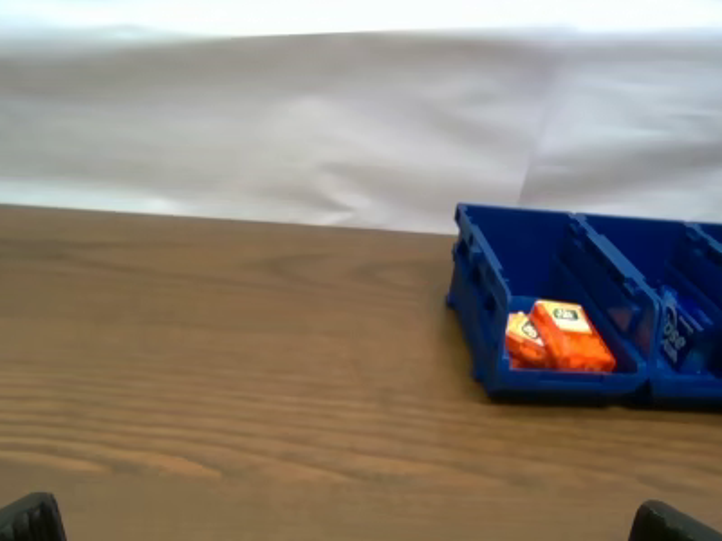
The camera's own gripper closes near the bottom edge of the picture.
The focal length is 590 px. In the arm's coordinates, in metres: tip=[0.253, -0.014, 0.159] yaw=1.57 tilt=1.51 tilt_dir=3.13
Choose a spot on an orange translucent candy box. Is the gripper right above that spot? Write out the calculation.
Orange translucent candy box: pixel (576, 350)
Spot straight below the gripper: below the image
Offset right in the image ≈ 0.153 m
Offset up in the image ≈ 0.260 m
Image right, in the arm's axes = (cos(yaw), sin(yaw)) = (cos(1.57), sin(1.57)) = (0.001, 1.000)
Image up, in the arm's axes = (-sin(yaw), cos(yaw)) = (-1.000, 0.001)
Move = offset right × image right + offset up × image up = 0.153 × (0.001, 1.000) + 0.260 × (-1.000, 0.001) = (-0.260, 0.153) m
Target = tip + move = (0.253, -0.014) + (-0.260, 0.153) = (-0.007, 0.139) m
Length of the move = √((-0.260)² + 0.153²) = 0.302 m
Lined up (within 0.02 m)? 0.302 ≥ 0.02, so no
